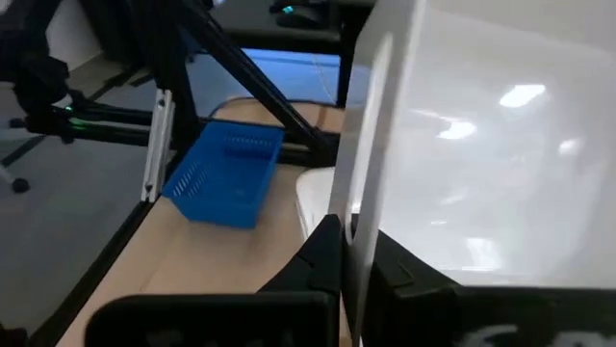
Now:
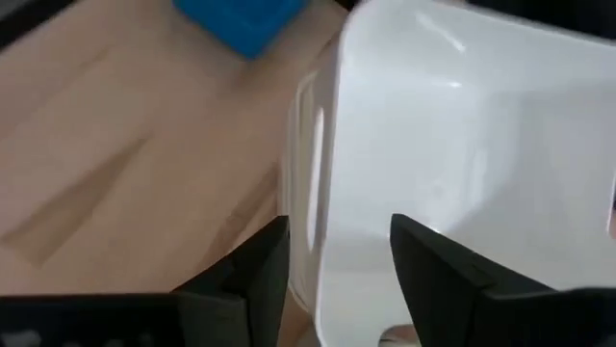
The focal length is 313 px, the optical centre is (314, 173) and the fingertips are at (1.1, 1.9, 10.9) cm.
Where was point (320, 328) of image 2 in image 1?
out of view
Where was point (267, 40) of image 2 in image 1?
[258, 211]
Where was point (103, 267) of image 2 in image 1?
out of view
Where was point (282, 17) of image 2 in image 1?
[263, 192]
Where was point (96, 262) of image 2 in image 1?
out of view
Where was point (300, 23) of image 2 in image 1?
[274, 190]
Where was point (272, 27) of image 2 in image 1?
[259, 201]
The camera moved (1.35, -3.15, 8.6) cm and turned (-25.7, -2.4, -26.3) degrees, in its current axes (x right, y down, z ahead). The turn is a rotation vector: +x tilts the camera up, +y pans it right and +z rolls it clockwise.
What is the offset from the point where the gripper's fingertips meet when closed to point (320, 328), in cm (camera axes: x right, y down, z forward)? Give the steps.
Same point in image 1: out of view, so can't triangulate
Depth ≈ 14.5 cm
Right of the camera = (x - centre x) · depth / focal length = (320 - 314) · 14.5 / 313 = 0.3 cm
Down from the camera = (y - centre y) · depth / focal length = (328 - 173) · 14.5 / 313 = 7.2 cm
Offset = (right, down, depth) - fingertips = (0.3, 7.2, 14.5) - (1.1, 1.9, 10.9) = (-0.8, 5.3, 3.6) cm
Between the fingers? no
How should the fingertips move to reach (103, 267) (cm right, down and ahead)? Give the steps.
Same point in image 1: out of view, so can't triangulate
Depth ≈ 20.4 cm
Right of the camera ≈ -13.9 cm
Down from the camera ≈ 6.2 cm
Offset = (right, down, depth) - fingertips = (-13.9, 6.2, 20.4) - (1.1, 1.9, 10.9) = (-15.0, 4.3, 9.5) cm
Between the fingers? no
